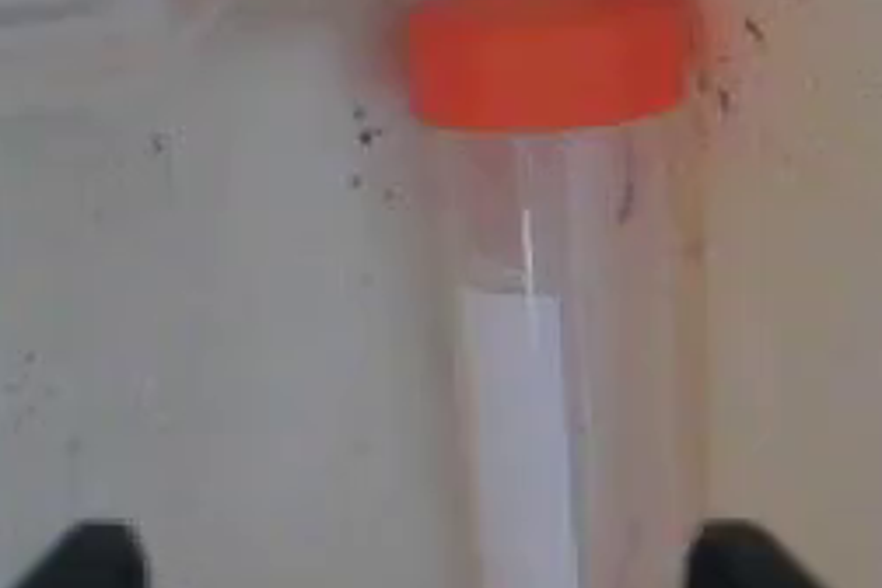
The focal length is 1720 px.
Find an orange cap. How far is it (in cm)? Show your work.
Pixel: (551, 54)
Opposite edges: (407, 56), (691, 56)
Size in the image = 691 - 407 = 284 px
Real size ≈ 3.5 cm
Distance from the camera = focal length × real size / size in the image = 1720 × 3.5 / 284 = 21.2 cm
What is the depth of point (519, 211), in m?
0.231
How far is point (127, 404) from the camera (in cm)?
21.6
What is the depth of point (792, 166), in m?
0.202
